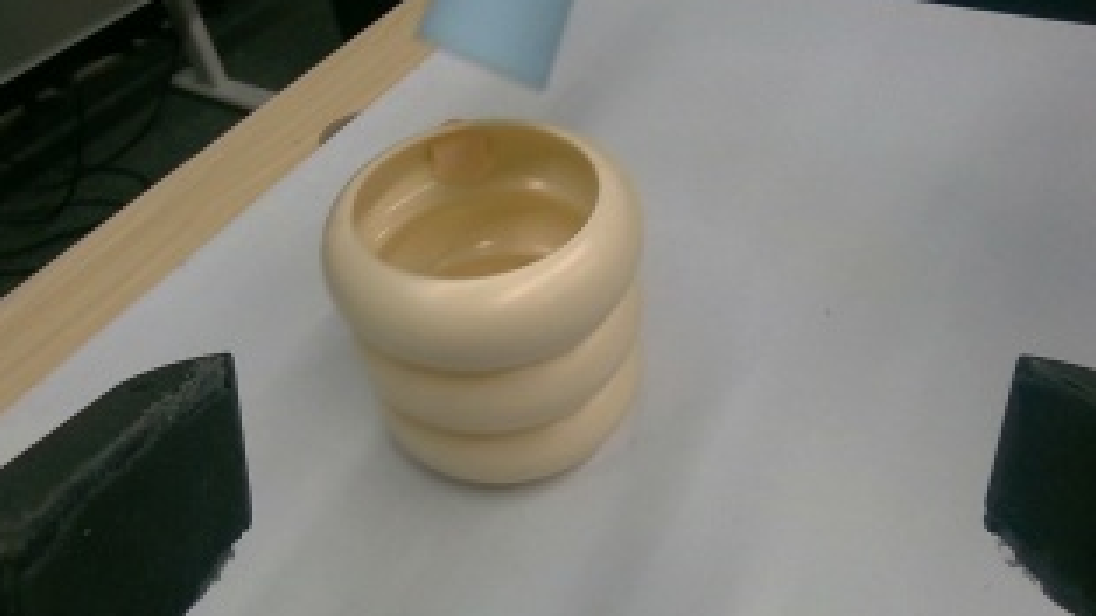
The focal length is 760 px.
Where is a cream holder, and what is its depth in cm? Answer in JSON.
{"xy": [484, 218], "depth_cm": 29.0}
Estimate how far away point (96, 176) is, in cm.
164.6
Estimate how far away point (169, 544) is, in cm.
7.1
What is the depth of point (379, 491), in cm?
28.5
